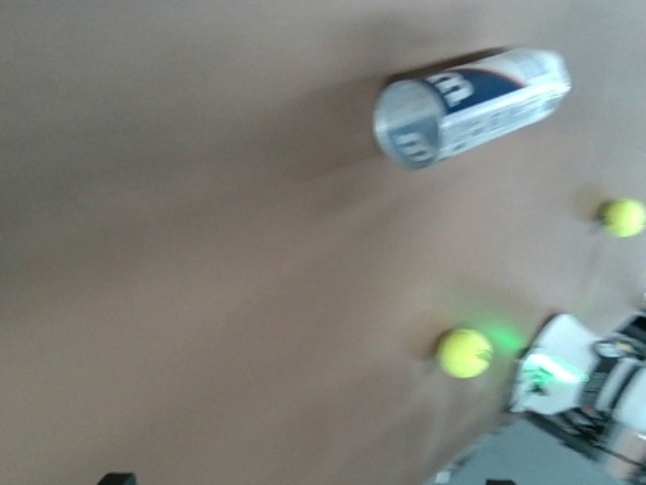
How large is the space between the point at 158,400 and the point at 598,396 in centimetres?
81.8

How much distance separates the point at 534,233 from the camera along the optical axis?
0.874 m

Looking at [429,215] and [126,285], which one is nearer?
[126,285]

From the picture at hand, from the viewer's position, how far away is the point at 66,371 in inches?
16.36

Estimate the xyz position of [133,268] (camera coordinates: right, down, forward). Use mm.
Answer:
(-134, 19, 421)

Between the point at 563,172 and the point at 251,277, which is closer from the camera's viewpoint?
the point at 251,277

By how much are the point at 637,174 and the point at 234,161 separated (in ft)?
3.028

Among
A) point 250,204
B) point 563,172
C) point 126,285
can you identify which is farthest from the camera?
point 563,172

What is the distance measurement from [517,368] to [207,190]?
0.821 meters

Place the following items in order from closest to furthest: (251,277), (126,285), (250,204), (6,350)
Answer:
(6,350) → (126,285) → (250,204) → (251,277)

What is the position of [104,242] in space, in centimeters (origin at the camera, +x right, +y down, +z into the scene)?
(-14.5, 0.1, 39.8)

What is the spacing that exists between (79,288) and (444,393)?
63.4 cm

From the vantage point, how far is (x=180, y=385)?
1.629 feet

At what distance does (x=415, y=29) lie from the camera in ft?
1.718

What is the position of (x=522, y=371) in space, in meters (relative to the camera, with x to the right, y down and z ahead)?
(0.369, 0.239, 1.062)

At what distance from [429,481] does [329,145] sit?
0.726 m

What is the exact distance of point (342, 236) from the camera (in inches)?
22.31

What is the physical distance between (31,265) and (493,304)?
67.1cm

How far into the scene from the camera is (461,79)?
51.4 cm

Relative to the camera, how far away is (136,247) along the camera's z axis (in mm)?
416

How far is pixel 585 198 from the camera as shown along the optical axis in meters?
0.958

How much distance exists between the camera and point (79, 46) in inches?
13.43

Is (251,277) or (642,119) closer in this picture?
(251,277)
